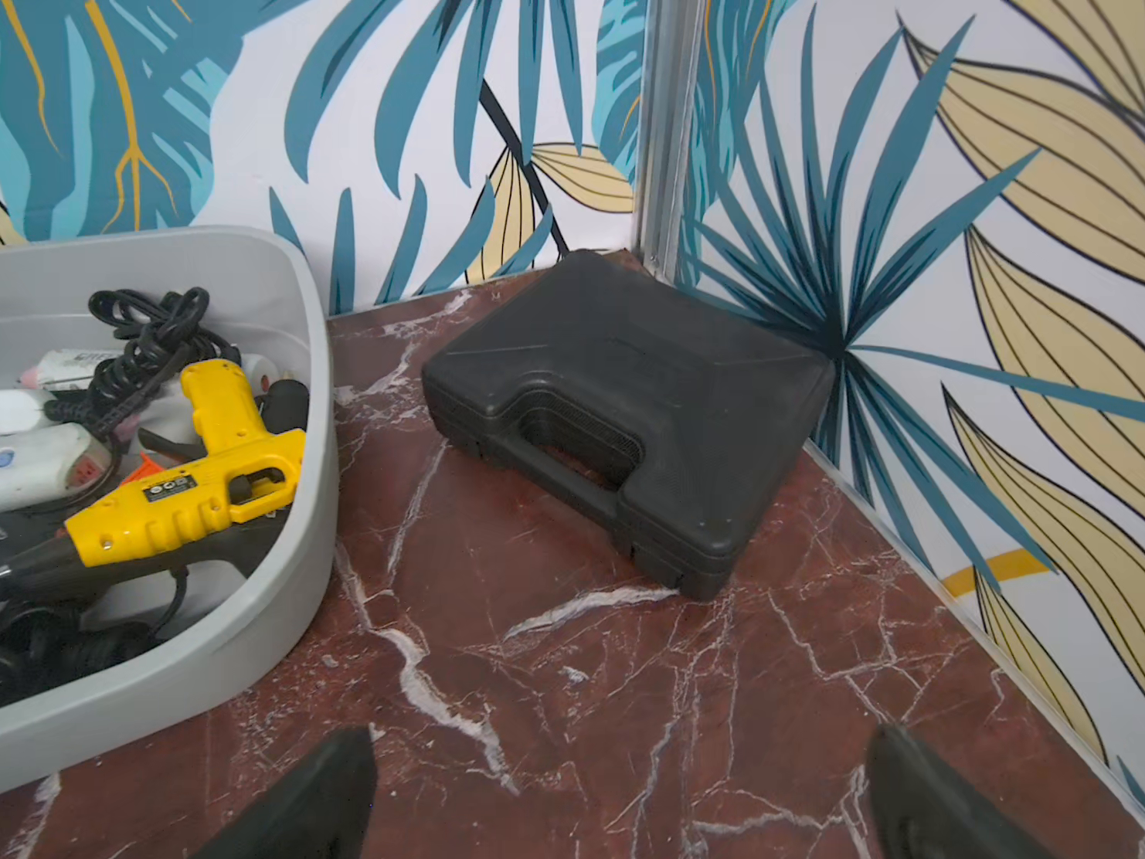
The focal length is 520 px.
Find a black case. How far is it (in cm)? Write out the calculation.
Location: (606, 368)
Edges: (482, 320), (776, 489)
Span in the image = sqrt((776 - 482)**2 + (489 - 320)**2) = 339 px
Actual span ~ 22.6 cm
Depth = focal length * actual span / span in the image = 520 * 22.6 / 339 = 34.7 cm
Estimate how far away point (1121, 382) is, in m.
0.253
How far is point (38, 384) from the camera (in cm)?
34.8
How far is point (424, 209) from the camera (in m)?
0.476
